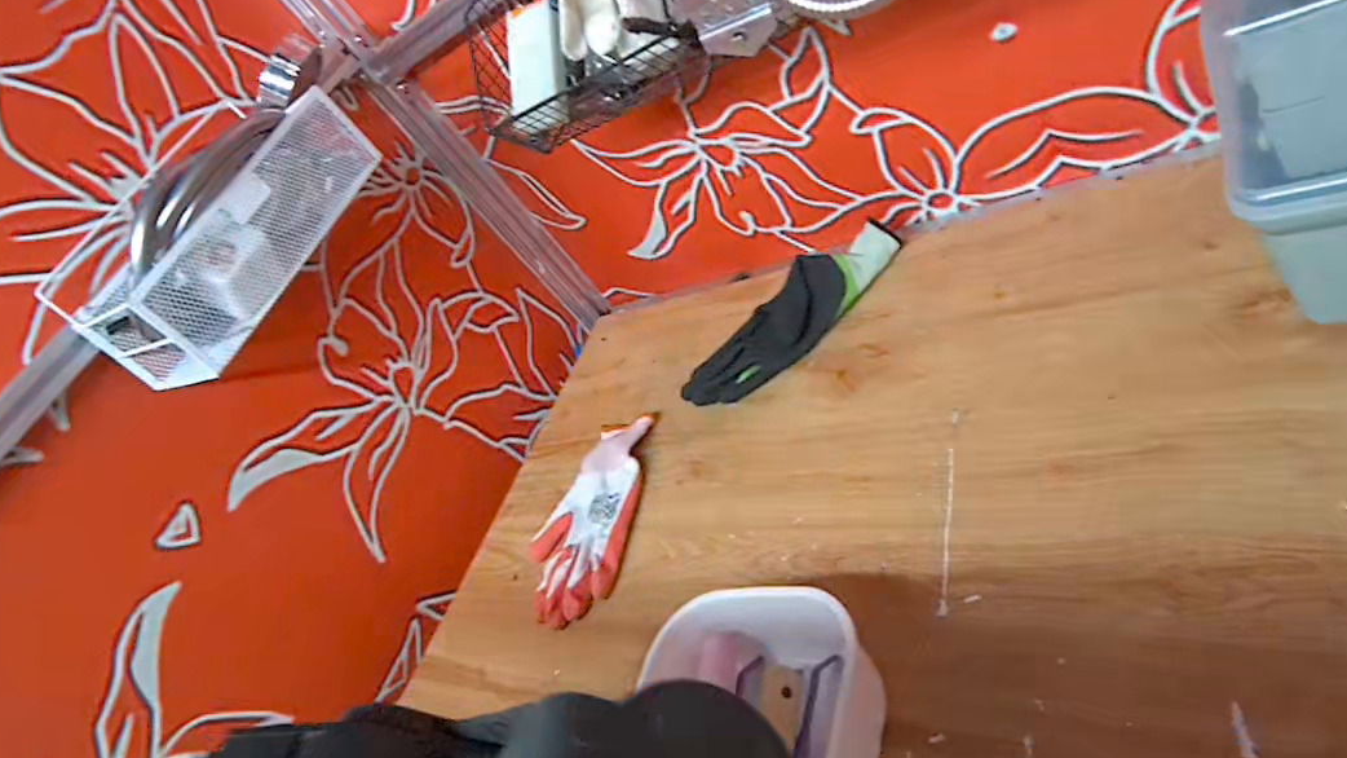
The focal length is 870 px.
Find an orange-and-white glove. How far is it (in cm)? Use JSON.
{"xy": [579, 546], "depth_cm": 80.4}
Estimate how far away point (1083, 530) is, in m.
0.533
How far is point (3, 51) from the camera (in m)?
0.732
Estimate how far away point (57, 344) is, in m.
0.729
